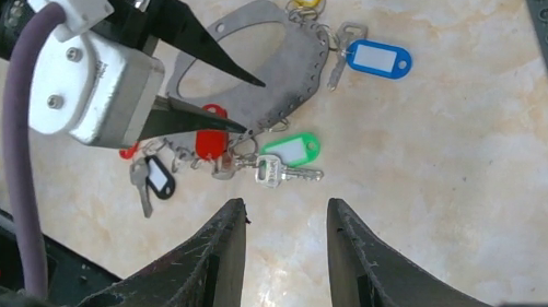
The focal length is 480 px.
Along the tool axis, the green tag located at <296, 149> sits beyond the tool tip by 140 mm.
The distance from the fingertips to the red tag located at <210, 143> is 228 mm.
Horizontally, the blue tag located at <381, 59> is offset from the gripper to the right.
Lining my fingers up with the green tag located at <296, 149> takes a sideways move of 3 mm right.
